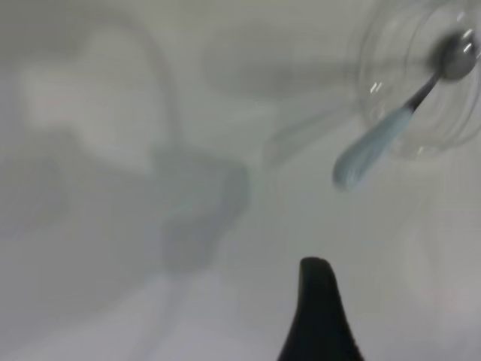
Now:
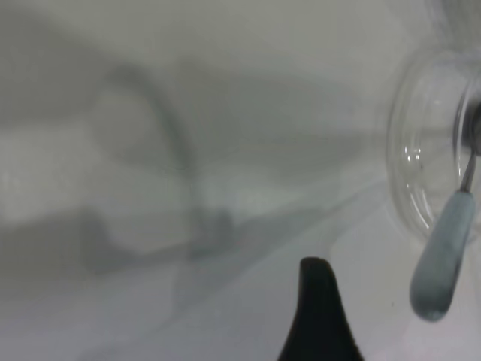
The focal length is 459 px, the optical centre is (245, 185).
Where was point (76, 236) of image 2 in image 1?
[117, 143]
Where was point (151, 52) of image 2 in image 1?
[162, 21]
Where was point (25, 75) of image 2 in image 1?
[82, 41]
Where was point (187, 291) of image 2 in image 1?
[193, 184]
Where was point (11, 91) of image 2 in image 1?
[74, 51]
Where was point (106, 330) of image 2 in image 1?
[139, 204]
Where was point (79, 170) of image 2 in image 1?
[117, 101]
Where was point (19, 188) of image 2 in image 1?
[82, 112]
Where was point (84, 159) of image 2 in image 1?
[120, 94]
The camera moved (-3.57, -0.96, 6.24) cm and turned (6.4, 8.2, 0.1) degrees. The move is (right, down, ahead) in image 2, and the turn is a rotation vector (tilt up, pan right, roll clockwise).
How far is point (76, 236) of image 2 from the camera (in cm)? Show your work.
Same point in image 1: (117, 143)
Lens distortion: small
Without the rotation = (117, 143) rotated by (-6.4, -8.2, -0.1) degrees = (43, 194)
Disparity in y = 194 − 236 = -42 px
Pixels from centre = 194 − 185 = 9 px
Depth = (focal length × move down − pixels from centre × move ahead) / disparity = (459 × (-0.96) − 9 × 6.24) / (-42) = (-440.64 − 56.16) / (-42) = -496.8 / (-42) = 11.8 cm
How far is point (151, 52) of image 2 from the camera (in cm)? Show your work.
Same point in image 1: (162, 21)
Lens distortion: small
Without the rotation = (162, 21) rotated by (-6.4, -8.2, -0.1) degrees = (96, 72)
Disparity in x = 96 − 151 = -55 px
Pixels from centre = 96 − 245 = -149 px
Depth = (focal length × move right − pixels from centre × move ahead) / disparity = (459 × (-3.57) − (-149) × 6.24) / (-55) = (-1638.63 − (-929.76)) / (-55) = -708.87 / (-55) = 12.9 cm
